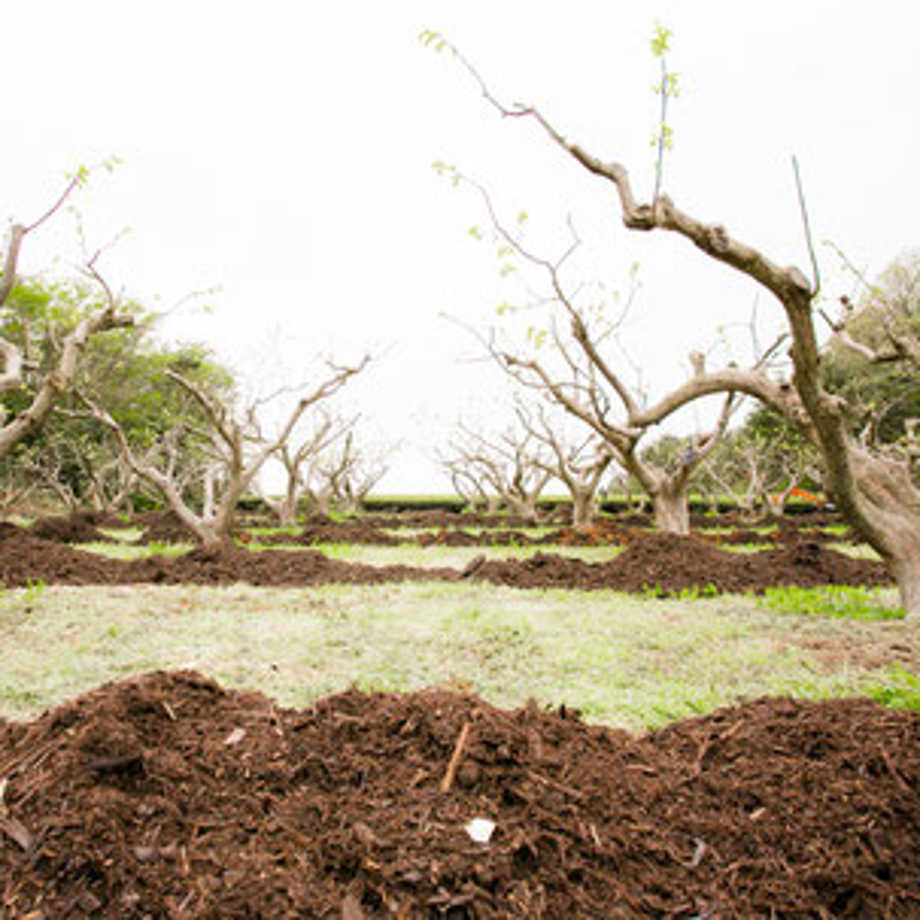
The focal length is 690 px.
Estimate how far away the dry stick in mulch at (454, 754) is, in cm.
217.0
